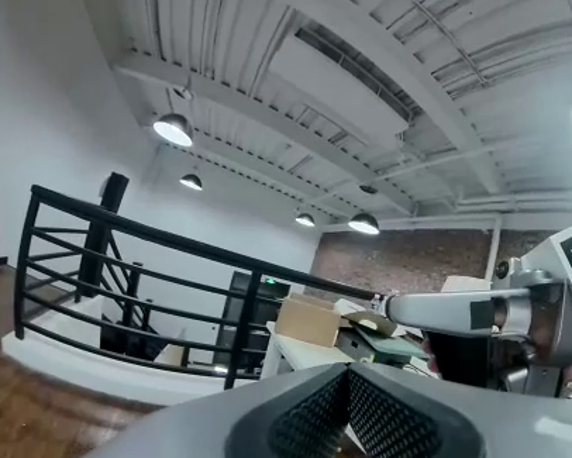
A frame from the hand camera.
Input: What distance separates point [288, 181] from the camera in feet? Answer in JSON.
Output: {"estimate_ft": 16.7}
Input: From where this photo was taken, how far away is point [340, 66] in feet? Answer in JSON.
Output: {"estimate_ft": 5.2}
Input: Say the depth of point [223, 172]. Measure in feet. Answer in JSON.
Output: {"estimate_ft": 20.6}
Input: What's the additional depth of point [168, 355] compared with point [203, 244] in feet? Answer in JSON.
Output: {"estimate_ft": 7.5}
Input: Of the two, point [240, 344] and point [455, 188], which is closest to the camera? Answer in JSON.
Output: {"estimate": "point [240, 344]"}
